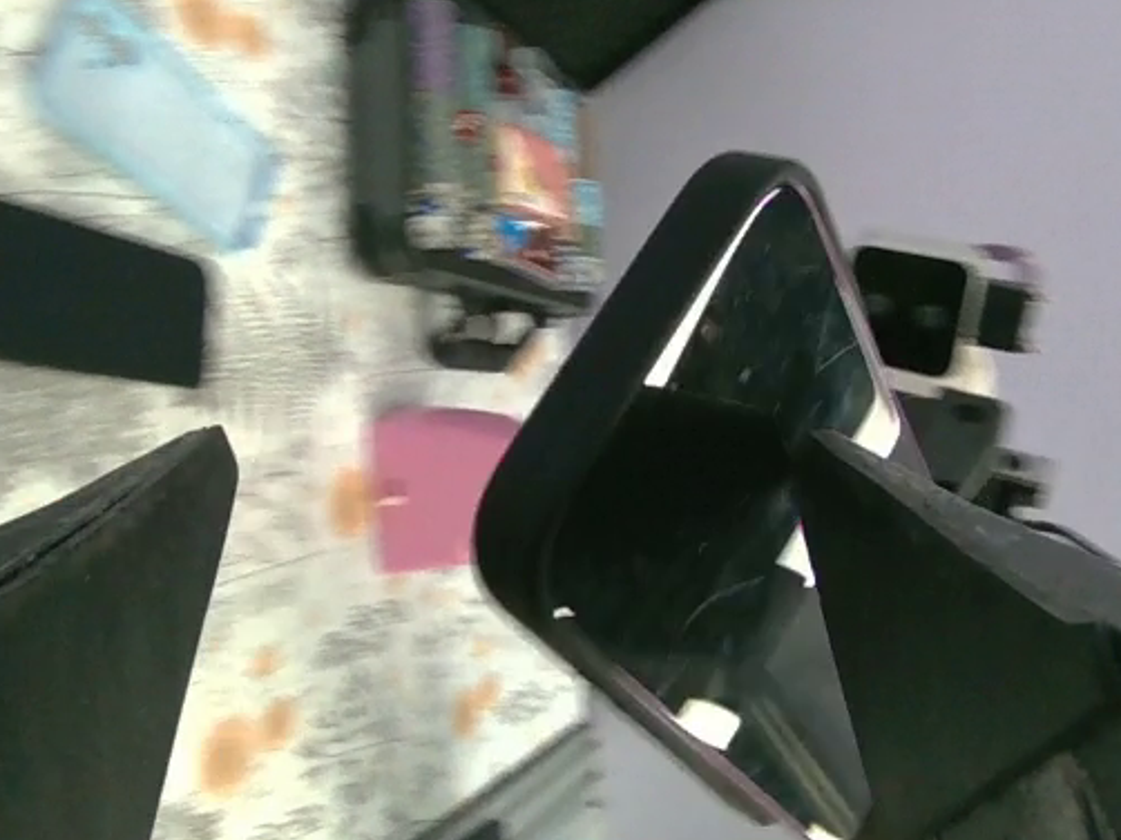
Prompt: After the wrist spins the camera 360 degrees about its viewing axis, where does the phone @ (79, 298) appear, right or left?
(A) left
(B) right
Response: A

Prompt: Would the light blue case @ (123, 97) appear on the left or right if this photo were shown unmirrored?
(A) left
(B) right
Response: A

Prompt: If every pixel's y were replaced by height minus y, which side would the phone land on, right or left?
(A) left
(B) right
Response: A

